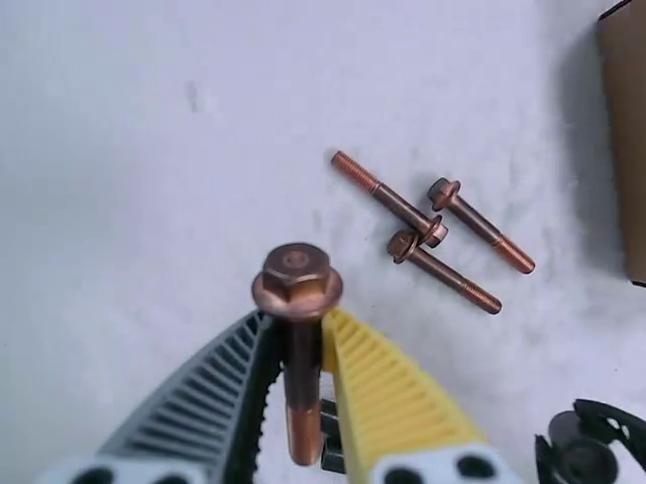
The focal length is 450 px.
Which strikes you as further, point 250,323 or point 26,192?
point 26,192

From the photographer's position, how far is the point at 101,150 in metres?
0.257

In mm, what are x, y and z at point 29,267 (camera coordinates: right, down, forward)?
(-168, 14, 261)

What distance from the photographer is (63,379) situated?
266mm

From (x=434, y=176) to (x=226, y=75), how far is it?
13.0 cm

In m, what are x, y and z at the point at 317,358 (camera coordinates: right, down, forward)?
(-0.002, 0.030, 0.119)

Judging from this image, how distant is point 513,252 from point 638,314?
0.087 metres

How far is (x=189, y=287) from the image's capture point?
0.863 feet

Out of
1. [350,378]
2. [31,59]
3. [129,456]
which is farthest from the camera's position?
[31,59]

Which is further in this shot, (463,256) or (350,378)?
(463,256)

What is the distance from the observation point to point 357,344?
11.0cm

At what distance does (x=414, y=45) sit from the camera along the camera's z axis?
0.254m

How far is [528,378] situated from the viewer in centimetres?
26.9

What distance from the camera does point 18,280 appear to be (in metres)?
0.262

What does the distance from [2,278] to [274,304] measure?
9.15 inches

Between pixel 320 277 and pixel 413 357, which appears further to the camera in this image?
pixel 413 357

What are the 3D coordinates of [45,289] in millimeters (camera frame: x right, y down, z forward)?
(-159, 26, 262)

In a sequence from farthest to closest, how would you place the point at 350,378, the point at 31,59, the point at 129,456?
the point at 31,59 > the point at 350,378 > the point at 129,456

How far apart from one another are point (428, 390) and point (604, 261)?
22.2cm

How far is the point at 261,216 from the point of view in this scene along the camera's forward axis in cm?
26.1

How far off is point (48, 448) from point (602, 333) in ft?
1.088

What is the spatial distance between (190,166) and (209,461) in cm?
20.5

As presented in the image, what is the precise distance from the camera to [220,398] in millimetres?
91
